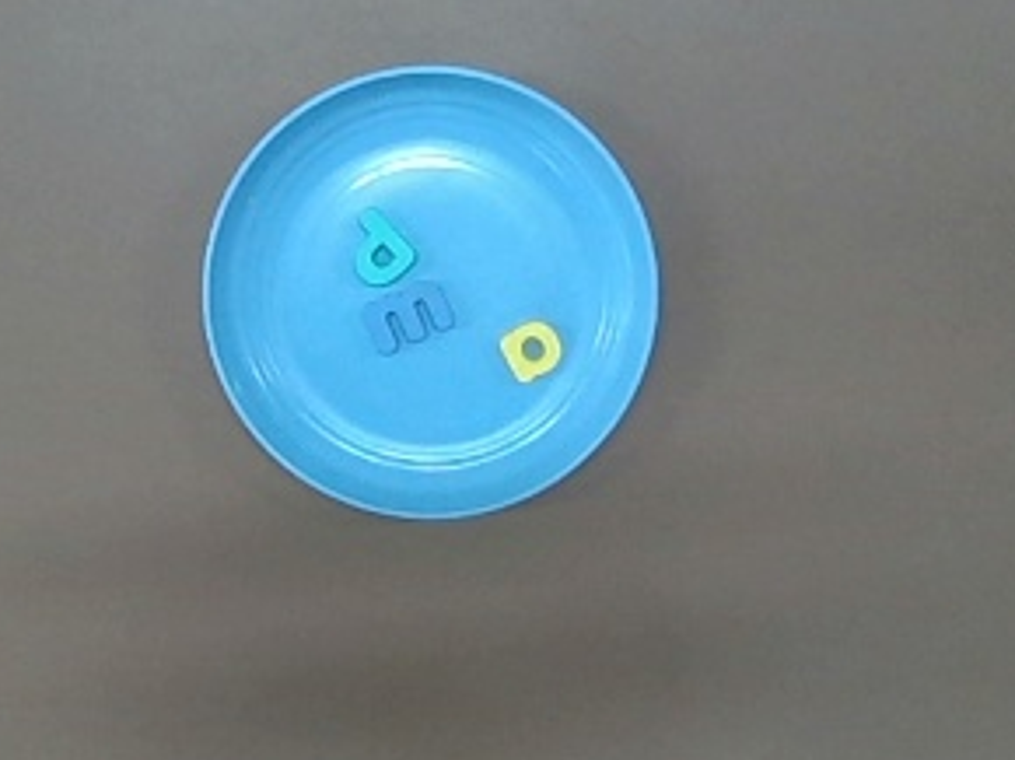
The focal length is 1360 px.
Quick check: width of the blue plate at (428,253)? 19.6 centimetres
